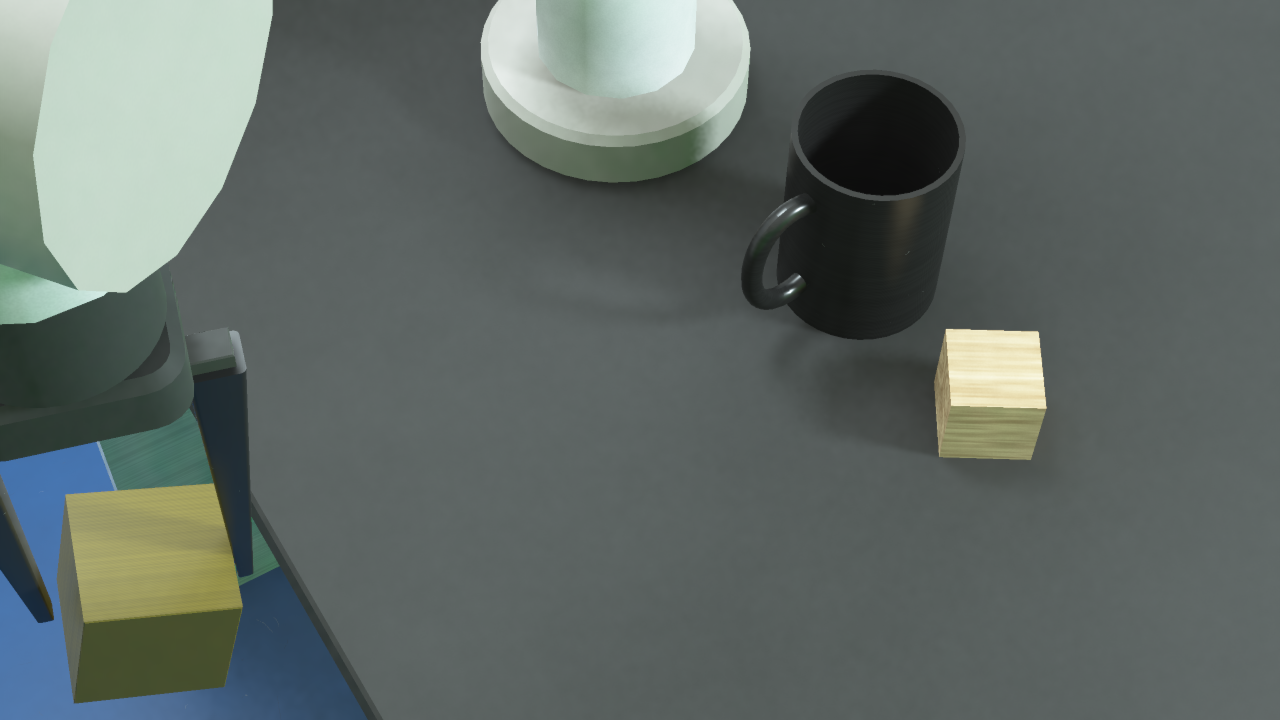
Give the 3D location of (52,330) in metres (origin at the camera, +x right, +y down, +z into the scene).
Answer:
(-0.154, -0.008, 0.542)

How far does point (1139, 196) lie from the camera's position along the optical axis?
3.448 feet

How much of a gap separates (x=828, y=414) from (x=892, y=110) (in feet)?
0.480

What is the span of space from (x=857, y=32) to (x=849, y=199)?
228 millimetres

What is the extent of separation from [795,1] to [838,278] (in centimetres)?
23.0

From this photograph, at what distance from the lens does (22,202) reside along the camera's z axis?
1.458ft

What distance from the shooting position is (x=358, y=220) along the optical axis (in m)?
1.037

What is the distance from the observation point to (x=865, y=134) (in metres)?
0.990

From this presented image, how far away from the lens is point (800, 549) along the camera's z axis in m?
0.929

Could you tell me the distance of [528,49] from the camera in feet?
3.472

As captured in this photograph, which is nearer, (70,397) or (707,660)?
(70,397)

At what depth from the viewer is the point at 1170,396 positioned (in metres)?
0.980

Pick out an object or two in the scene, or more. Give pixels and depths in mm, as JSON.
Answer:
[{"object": "cube", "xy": [146, 592], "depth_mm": 679}, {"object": "block", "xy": [989, 394], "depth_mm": 927}]

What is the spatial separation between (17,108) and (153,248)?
7.4 cm

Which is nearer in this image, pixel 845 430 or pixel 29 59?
pixel 29 59

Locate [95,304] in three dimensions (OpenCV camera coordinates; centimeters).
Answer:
(-14.3, -1.5, 54.4)

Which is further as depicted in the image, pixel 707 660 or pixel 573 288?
pixel 573 288

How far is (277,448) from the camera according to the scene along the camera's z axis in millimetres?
958
